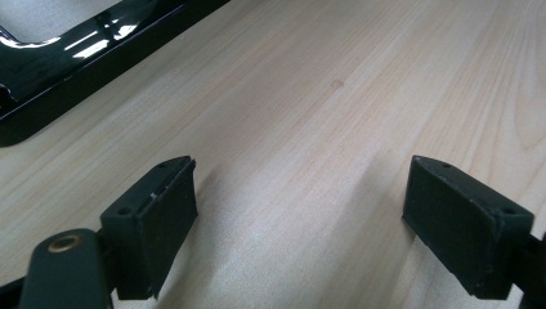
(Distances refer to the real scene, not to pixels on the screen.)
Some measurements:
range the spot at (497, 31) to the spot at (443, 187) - 5.3 in.
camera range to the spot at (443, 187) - 2.9 in.
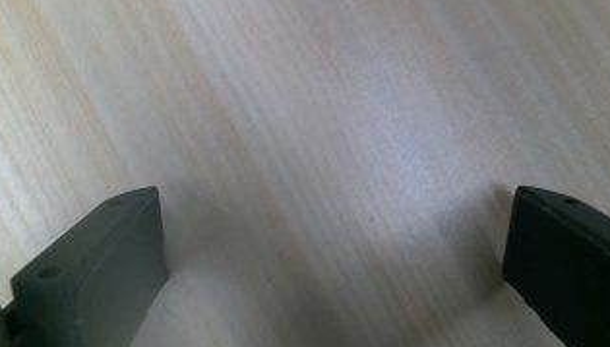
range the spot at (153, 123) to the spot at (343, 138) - 1.8 in.
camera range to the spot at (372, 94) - 4.0 in.
